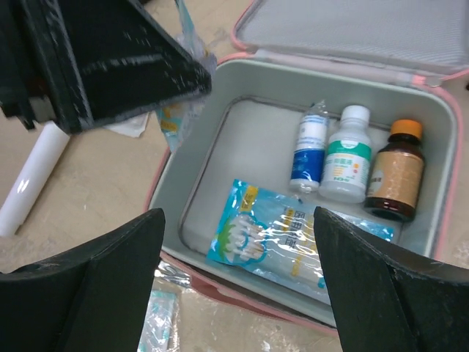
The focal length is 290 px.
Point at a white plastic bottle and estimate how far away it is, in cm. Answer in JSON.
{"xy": [344, 180], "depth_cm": 27.7}
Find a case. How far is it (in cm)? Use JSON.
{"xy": [379, 55], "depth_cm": 26.6}
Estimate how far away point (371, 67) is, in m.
0.270
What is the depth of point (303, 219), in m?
0.308
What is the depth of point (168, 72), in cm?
15.0
